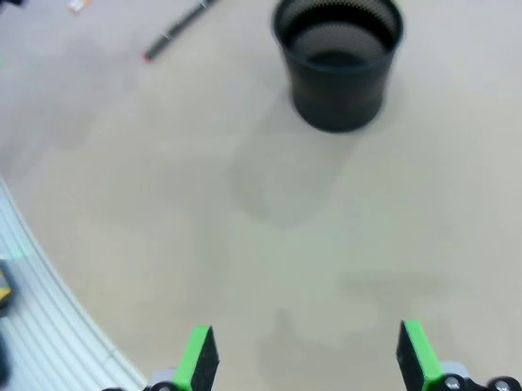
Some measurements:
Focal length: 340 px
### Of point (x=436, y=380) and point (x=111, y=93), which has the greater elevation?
Point (x=436, y=380).

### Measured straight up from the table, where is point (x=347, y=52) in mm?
19 millimetres.

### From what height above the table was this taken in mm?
272 millimetres.

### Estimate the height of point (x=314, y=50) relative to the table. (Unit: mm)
30 millimetres.

